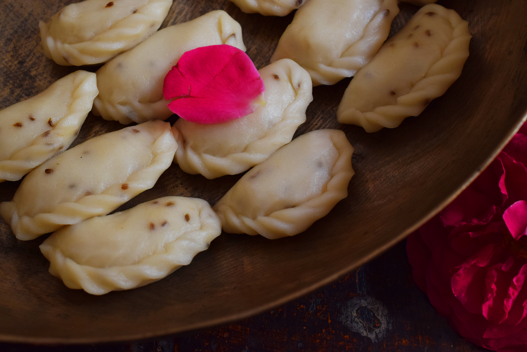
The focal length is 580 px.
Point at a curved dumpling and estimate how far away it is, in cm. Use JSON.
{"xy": [131, 244], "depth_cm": 25.2}
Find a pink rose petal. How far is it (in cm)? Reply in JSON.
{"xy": [213, 85], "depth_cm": 27.0}
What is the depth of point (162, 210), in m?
0.258
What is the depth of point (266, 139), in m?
0.271
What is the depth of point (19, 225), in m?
0.263
